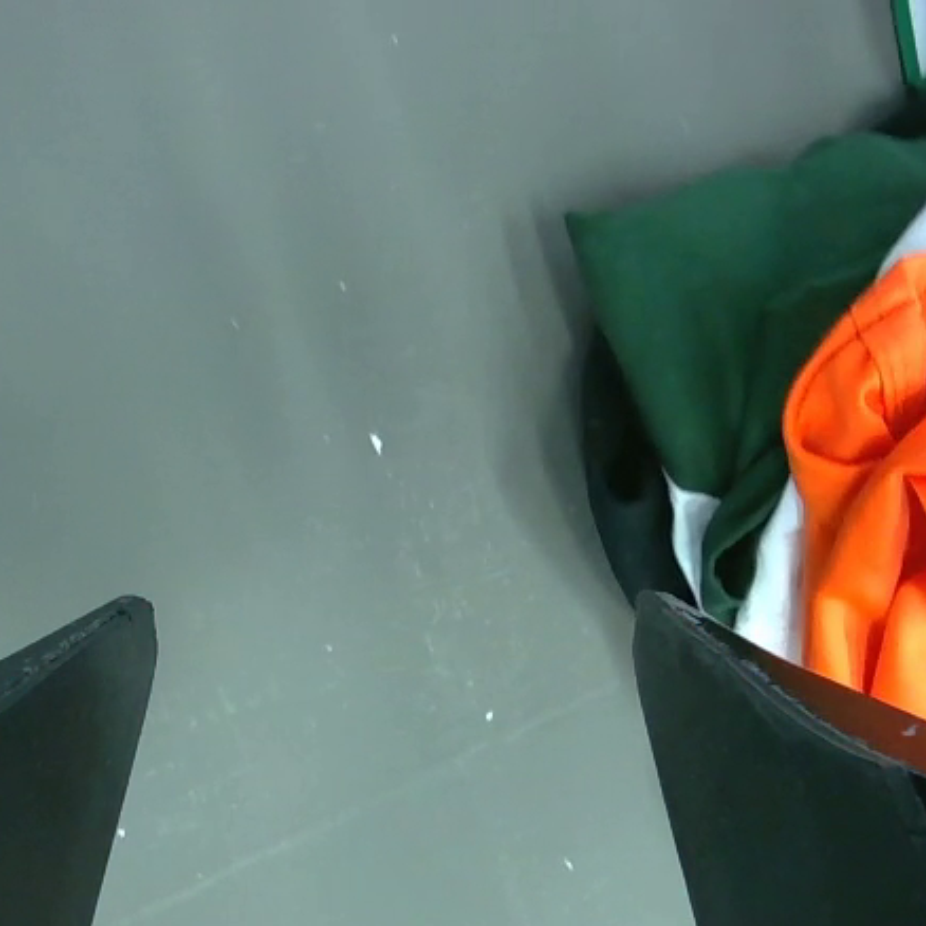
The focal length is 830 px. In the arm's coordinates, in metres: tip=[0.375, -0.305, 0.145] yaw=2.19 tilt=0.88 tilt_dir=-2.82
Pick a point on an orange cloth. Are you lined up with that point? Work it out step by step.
Orange cloth: pixel (916, 417)
Going straight down, the gripper lands at: (265, 553)
Error right in the picture ≈ 0.152 m
Error up in the picture ≈ 0.040 m
Picture right, in the arm's axes = (cos(yaw), sin(yaw)) = (cos(2.19), sin(2.19)) = (-0.580, 0.814)
Picture up, in the arm's axes = (-sin(yaw), cos(yaw)) = (-0.814, -0.580)
Move = error right · picture right + error up · picture up = 0.152 · (-0.580, 0.814) + 0.040 · (-0.814, -0.580) = (-0.121, 0.101) m
Target = tip + move = (0.375, -0.305) + (-0.121, 0.101) = (0.254, -0.204) m
Length of the move = √((-0.121)² + 0.101²) = 0.158 m
Lined up (within 0.02 m)? 0.158 ≥ 0.02, so no
